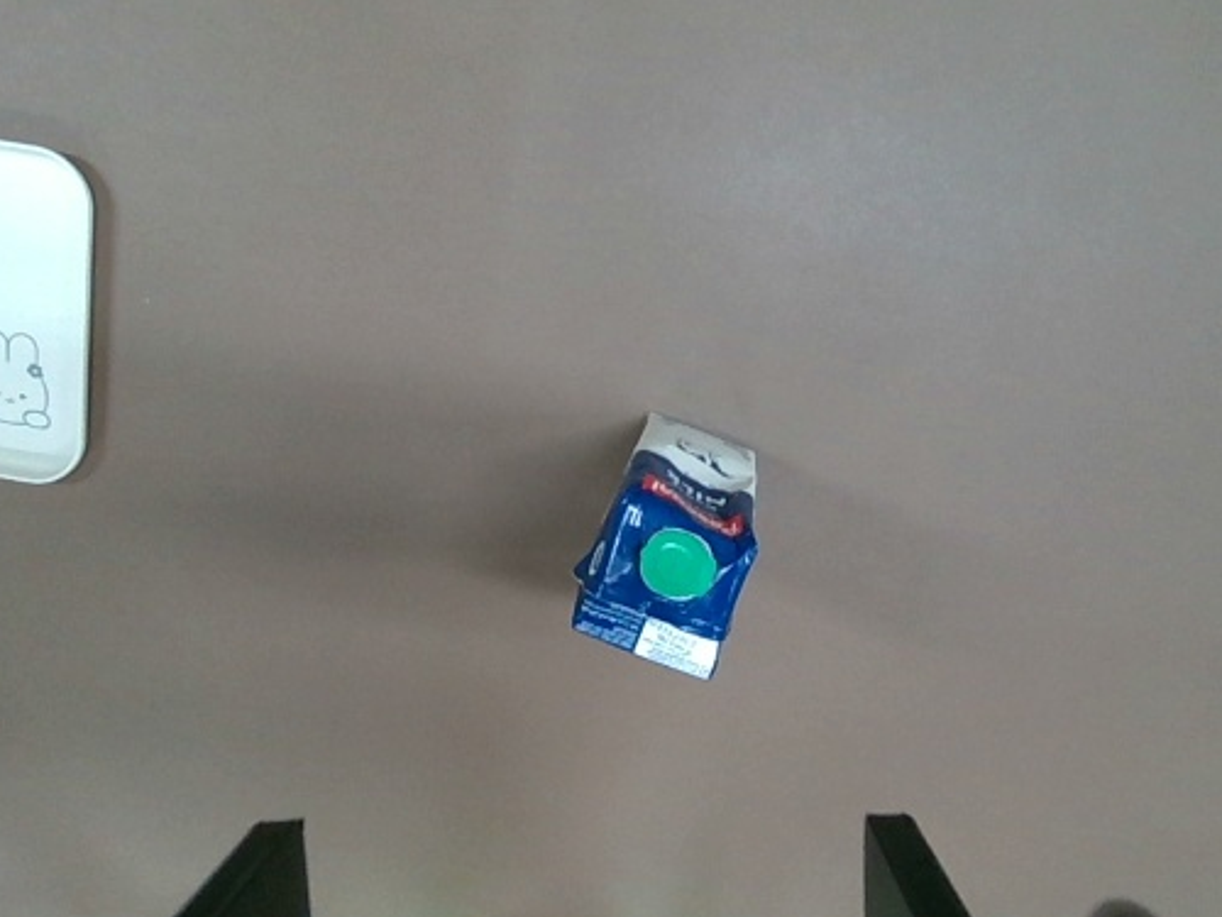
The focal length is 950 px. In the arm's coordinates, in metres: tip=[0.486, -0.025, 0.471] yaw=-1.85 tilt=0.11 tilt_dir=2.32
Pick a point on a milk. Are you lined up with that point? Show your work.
Milk: pixel (668, 546)
Going straight down, the gripper lands at: (658, 465)
Gap right in the image ≈ 0.006 m
Gap up in the image ≈ -0.025 m
Image right, in the arm's axes = (cos(yaw), sin(yaw)) = (cos(-1.85), sin(-1.85)) = (-0.276, -0.961)
Image up, in the arm's axes = (-sin(yaw), cos(yaw)) = (0.961, -0.276)
Move = gap right × image right + gap up × image up = 0.006 × (-0.276, -0.961) + (-0.025) × (0.961, -0.276) = (-0.026, 0.001) m
Goal = tip + move = (0.486, -0.025) + (-0.026, 0.001) = (0.460, -0.024) m
Length of the move = √((-0.026)² + 0.001²) = 0.026 m
Lined up (within 0.02 m)? 0.026 ≥ 0.02, so no
